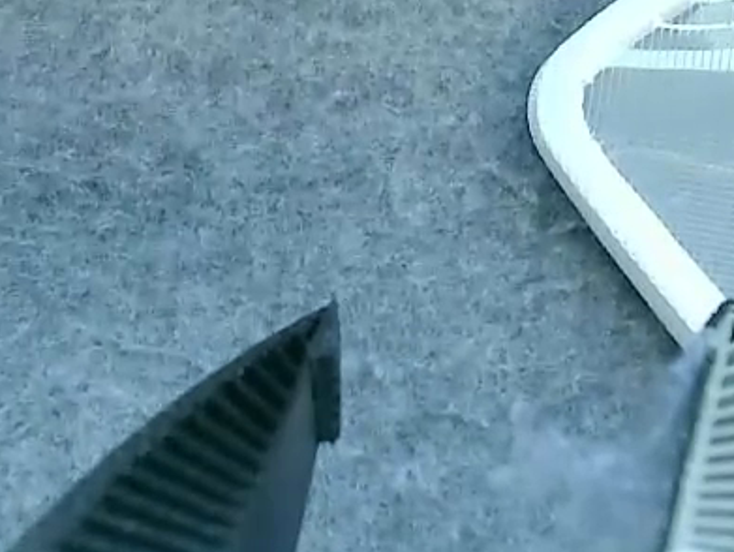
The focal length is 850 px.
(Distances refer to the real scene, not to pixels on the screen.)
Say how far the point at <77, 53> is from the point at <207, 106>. Around 3.8 cm.
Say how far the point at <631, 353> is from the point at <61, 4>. Around 17.1 cm.
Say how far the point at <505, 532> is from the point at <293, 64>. Around 12.5 cm.
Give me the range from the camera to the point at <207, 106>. Around 21.6 cm.
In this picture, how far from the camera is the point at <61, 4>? Around 22.1 cm.
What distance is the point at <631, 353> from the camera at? Around 20.5 cm.
